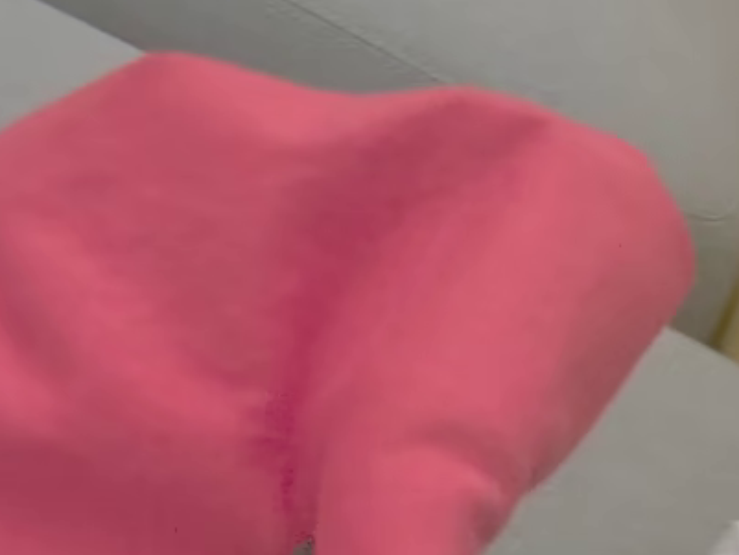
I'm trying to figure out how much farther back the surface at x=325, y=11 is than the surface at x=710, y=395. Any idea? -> approximately 15.4 centimetres
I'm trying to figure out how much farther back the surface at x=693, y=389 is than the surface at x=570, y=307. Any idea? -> approximately 23.3 centimetres
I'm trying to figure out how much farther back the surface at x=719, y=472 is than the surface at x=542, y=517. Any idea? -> approximately 6.0 centimetres
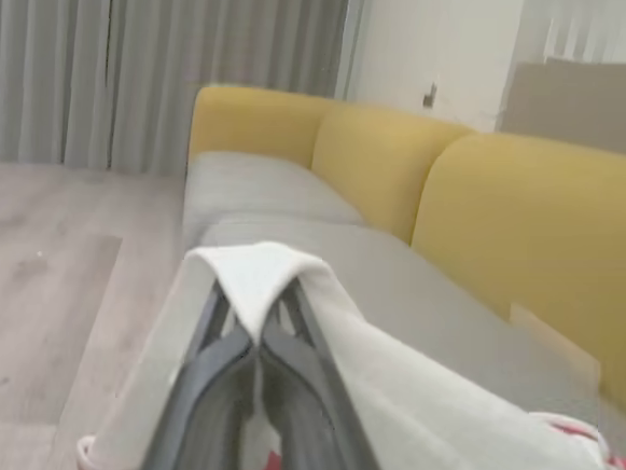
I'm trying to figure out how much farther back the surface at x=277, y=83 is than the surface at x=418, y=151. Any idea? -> approximately 190.7 centimetres
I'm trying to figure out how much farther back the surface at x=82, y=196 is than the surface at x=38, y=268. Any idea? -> approximately 95.0 centimetres
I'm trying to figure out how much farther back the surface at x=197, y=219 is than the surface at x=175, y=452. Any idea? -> approximately 154.4 centimetres
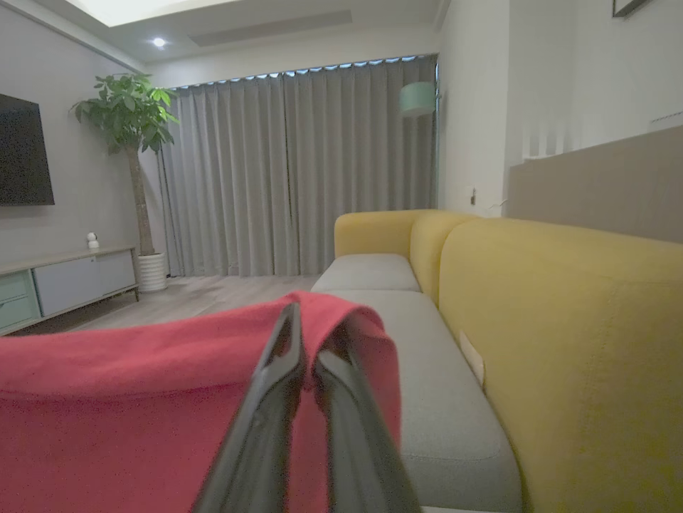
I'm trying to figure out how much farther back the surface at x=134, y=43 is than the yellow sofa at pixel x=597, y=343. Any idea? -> approximately 288.5 centimetres
